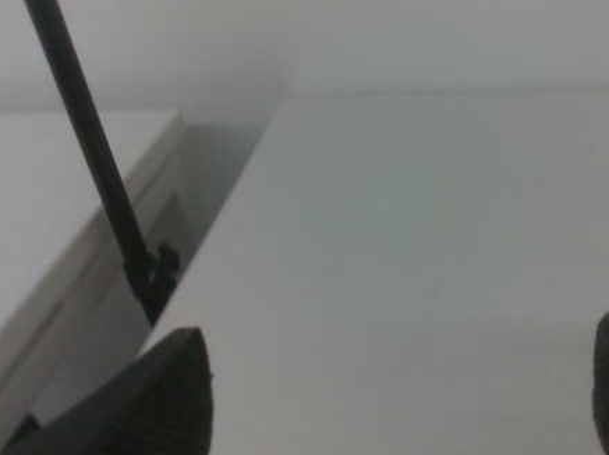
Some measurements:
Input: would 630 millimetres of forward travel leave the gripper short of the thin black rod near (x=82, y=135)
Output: No
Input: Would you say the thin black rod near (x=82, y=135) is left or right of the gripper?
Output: Left, that's it.
